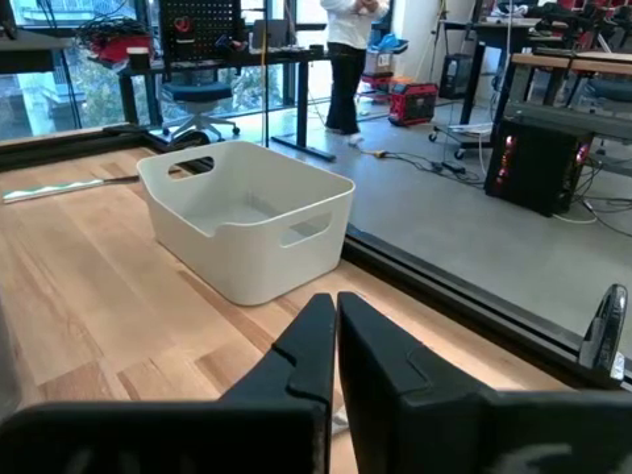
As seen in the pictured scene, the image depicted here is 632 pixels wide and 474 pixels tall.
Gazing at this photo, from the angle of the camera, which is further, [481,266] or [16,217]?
[481,266]

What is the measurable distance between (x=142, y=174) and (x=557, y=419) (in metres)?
0.428

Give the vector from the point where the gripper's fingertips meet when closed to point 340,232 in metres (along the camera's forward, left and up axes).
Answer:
(0.278, -0.016, 0.023)

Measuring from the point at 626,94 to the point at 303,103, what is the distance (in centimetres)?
232.5

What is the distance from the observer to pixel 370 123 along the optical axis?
4.543m

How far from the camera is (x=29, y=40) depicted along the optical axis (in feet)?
2.949

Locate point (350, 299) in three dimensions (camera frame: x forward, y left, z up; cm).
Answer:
(9.9, -0.8, -1.4)

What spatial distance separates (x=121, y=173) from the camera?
611 millimetres

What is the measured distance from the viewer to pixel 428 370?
6.6 cm

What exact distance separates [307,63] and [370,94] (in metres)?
2.127

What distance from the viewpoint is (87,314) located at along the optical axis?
0.336 metres

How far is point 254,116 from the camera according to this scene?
436.3 centimetres

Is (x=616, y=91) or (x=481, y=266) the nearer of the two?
(x=481, y=266)

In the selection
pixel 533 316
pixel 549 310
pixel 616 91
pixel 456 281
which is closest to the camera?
pixel 533 316

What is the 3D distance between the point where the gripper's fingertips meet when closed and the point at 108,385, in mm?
232

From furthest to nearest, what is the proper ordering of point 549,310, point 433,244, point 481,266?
point 433,244 → point 481,266 → point 549,310

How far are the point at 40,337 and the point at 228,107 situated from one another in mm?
4157

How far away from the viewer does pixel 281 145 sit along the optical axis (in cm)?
372.7

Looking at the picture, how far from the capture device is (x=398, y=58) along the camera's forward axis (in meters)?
5.724

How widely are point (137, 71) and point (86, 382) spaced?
7.813 feet

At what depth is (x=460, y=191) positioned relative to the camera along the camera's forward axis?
298.6 cm

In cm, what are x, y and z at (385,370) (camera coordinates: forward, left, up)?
(6.6, -1.1, -2.0)

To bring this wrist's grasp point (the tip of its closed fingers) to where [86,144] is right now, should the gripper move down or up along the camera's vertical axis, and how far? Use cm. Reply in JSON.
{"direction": "up", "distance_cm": 17.3}

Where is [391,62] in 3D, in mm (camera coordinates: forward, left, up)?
(5723, -1000, 2320)

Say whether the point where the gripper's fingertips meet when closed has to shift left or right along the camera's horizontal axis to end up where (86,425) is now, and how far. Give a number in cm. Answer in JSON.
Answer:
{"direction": "left", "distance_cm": 2.4}

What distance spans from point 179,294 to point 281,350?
0.318 metres
